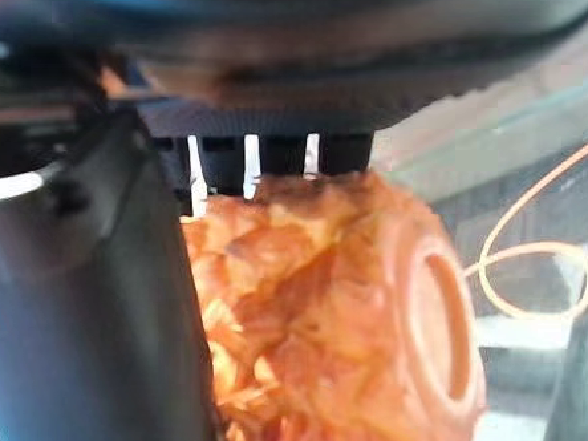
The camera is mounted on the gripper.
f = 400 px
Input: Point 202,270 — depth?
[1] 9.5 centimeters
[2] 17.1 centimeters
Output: [1]
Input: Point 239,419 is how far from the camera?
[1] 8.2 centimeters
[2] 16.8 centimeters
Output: [1]
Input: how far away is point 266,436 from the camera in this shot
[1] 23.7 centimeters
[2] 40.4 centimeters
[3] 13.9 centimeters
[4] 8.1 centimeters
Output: [4]
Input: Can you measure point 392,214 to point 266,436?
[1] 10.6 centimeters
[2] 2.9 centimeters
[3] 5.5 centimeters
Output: [3]
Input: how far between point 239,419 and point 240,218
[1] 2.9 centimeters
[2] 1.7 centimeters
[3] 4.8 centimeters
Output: [3]
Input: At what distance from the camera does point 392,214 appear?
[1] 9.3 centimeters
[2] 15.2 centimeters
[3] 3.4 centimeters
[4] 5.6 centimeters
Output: [1]
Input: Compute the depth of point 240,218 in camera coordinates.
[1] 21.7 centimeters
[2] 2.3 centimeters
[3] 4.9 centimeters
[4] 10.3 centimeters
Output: [4]
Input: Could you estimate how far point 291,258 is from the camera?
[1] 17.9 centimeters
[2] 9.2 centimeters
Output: [2]
